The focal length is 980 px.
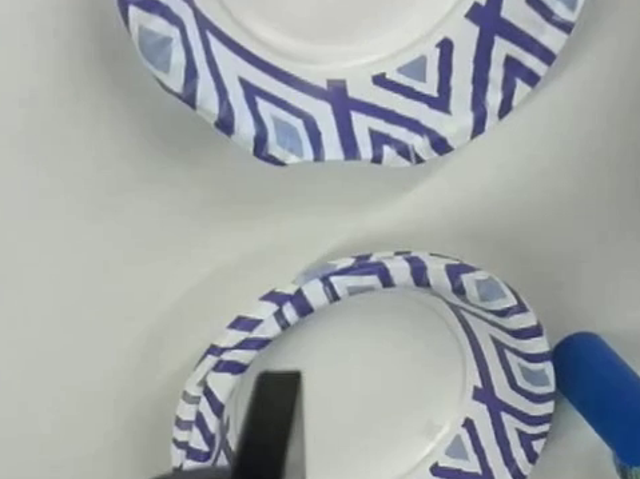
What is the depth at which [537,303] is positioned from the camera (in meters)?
0.41

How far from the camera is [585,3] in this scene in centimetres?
35.8

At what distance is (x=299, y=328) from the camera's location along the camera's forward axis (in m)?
0.38

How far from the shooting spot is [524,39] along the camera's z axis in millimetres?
342

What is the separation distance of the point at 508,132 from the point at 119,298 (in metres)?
0.16

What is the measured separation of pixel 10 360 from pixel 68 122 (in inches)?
3.63

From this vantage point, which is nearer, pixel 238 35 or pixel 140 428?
pixel 238 35

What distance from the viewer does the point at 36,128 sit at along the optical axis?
1.068ft

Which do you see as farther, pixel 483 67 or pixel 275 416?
pixel 483 67

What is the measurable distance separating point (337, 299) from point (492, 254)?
0.07 metres

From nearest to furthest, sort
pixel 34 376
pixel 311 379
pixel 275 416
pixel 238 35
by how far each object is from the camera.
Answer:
pixel 275 416
pixel 238 35
pixel 34 376
pixel 311 379

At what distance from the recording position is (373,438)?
16.06 inches

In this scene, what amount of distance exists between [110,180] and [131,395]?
3.44 inches

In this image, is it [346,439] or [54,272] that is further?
[346,439]

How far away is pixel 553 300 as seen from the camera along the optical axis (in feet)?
1.36

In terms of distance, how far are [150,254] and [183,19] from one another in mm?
88

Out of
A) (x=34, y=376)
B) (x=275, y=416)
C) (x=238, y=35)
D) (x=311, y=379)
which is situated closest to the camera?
(x=275, y=416)

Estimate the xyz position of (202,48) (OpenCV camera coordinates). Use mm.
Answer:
(-36, -60, 314)

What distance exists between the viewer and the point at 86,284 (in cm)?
35.3

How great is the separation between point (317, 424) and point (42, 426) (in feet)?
0.35

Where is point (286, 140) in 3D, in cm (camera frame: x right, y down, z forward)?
(-1.1, -3.3, 32.8)

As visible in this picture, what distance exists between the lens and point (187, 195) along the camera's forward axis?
1.143 feet

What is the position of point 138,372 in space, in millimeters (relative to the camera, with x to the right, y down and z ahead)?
(-68, 51, 373)
